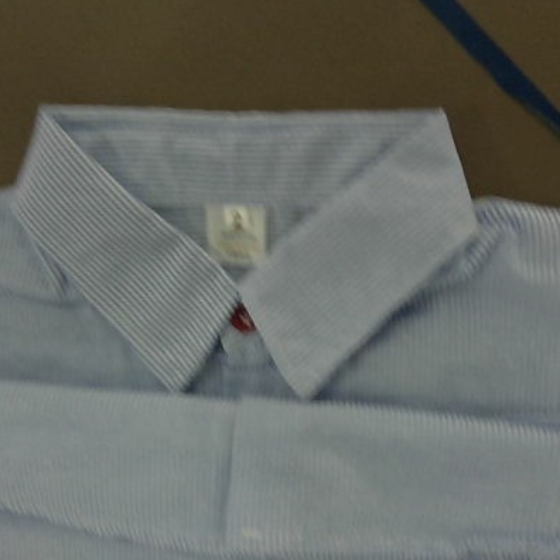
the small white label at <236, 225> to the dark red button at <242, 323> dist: 3.9 centimetres.
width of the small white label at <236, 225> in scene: 2.3 centimetres.
